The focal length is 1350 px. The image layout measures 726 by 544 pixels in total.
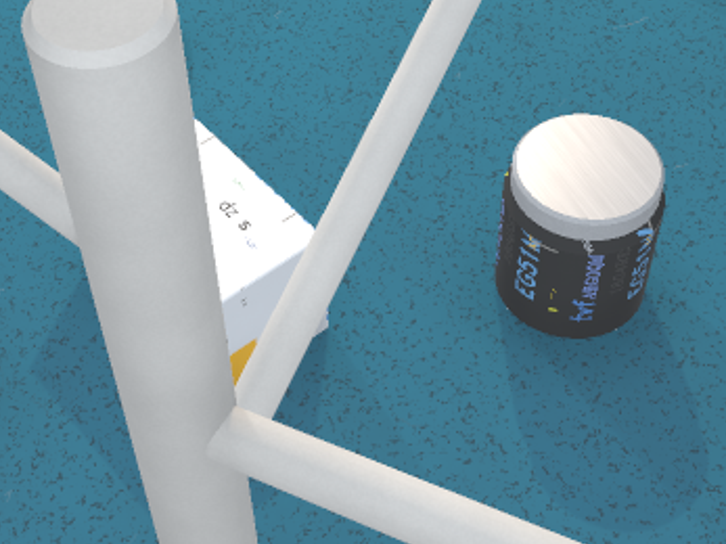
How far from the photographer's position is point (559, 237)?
25.38 inches

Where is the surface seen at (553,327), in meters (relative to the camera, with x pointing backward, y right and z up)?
(-0.692, 0.097, -0.028)

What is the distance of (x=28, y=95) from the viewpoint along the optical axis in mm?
821

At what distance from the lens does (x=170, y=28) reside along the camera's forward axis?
8.66 inches

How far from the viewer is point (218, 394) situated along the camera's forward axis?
0.982 ft

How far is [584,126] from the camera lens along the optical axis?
0.668 m

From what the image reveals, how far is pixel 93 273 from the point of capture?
262mm

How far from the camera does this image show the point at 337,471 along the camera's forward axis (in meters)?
0.295

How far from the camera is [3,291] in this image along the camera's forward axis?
2.386 ft

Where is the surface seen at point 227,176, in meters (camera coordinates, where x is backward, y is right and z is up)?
(-0.676, -0.068, 0.048)

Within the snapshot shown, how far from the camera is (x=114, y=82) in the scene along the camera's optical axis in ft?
0.713
